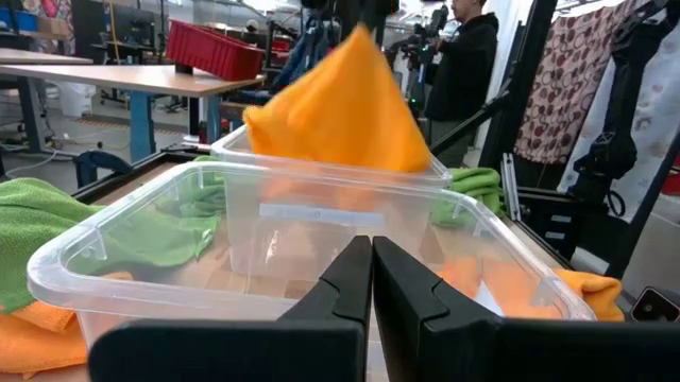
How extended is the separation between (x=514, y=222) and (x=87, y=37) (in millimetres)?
3843

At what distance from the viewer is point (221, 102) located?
1.726 meters

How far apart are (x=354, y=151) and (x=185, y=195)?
0.182 m

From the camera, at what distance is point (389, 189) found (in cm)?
30.2

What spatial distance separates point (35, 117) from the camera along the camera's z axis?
3.046 metres

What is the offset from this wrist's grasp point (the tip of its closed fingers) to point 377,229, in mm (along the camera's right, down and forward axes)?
(22, 13, 201)

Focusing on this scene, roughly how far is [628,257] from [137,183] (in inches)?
114.23

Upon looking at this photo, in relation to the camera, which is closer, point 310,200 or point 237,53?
point 310,200

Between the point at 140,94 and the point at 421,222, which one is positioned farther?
the point at 140,94

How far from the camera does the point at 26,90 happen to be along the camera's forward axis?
2968 mm

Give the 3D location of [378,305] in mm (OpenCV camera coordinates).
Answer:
(9, 29, 89)

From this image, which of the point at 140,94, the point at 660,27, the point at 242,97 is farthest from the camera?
the point at 242,97

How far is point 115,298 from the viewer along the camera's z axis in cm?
12.8

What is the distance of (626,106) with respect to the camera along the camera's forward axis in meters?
0.698

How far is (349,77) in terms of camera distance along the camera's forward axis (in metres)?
0.362

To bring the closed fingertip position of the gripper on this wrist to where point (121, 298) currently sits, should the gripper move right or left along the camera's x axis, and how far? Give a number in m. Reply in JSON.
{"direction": "left", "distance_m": 0.093}

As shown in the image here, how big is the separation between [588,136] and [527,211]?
7.206 ft

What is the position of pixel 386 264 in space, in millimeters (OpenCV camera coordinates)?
(10, 17, 82)

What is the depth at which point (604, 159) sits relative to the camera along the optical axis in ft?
2.422

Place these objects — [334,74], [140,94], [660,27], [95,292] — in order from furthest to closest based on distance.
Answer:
[140,94], [660,27], [334,74], [95,292]

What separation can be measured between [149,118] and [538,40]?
1.649m

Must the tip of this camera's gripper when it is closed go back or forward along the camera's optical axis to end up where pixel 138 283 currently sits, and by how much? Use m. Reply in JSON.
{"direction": "forward", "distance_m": 0.024}

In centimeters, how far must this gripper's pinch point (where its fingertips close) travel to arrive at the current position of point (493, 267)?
15.7

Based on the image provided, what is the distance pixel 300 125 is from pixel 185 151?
51.2 centimetres

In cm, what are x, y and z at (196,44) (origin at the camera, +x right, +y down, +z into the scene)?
(-72.8, -74.6, 169.7)

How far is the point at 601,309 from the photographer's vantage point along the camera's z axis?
0.343 meters

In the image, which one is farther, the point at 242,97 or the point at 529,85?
the point at 242,97
